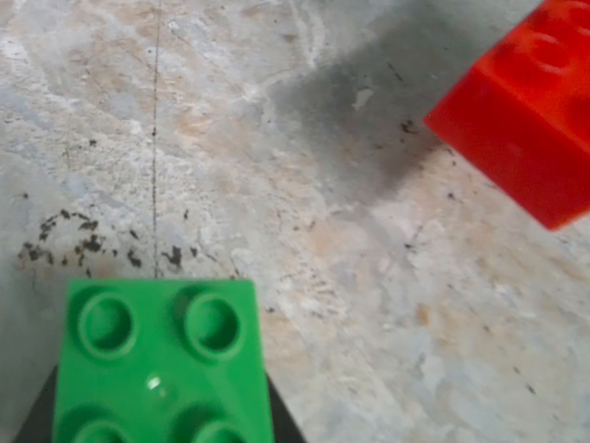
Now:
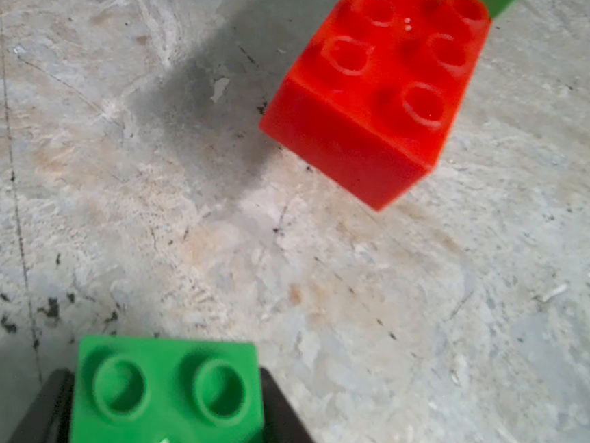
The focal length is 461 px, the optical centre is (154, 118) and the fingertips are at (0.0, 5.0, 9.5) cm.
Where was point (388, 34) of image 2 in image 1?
out of view
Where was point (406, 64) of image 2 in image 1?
out of view
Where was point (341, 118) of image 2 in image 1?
[530, 116]
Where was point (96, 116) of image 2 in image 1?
[237, 97]
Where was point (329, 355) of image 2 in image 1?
[454, 385]
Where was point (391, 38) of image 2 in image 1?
out of view
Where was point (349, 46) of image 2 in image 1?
[550, 46]
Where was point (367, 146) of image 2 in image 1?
[555, 151]
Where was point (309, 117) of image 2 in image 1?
[487, 114]
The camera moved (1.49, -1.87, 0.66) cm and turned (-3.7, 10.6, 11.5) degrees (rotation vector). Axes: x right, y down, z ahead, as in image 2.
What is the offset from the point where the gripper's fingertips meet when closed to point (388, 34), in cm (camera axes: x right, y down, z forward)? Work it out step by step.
Match in image 1: out of view, so can't triangulate
Depth by eye ≈ 10.0 cm
Right of the camera = (x − centre x) × depth / focal length = (388 − 154) × 10.0 / 461 = 5.1 cm
Down from the camera = (y − centre y) × depth / focal length = (34 − 118) × 10.0 / 461 = -1.8 cm
Offset = (right, down, depth) − fingertips = (5.1, -1.8, 10.0) − (0.0, 5.0, 9.5) = (5.1, -6.8, 0.5) cm
Is that point where the fingertips would close? no
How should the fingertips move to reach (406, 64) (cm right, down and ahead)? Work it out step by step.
Match in image 1: out of view, so can't triangulate
Depth by eye ≈ 9.7 cm
Right of the camera = (x − centre x) × depth / focal length = (406 − 154) × 9.7 / 461 = 5.3 cm
Down from the camera = (y − centre y) × depth / focal length = (64 − 118) × 9.7 / 461 = -1.1 cm
Offset = (right, down, depth) − fingertips = (5.3, -1.1, 9.7) − (0.0, 5.0, 9.5) = (5.3, -6.1, 0.2) cm
Is that point where the fingertips would close? no
